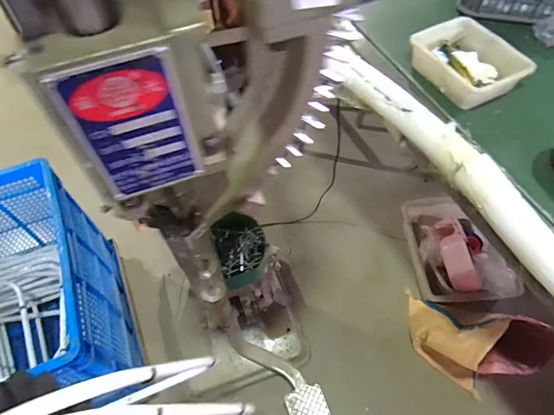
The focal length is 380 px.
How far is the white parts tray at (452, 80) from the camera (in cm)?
90.6
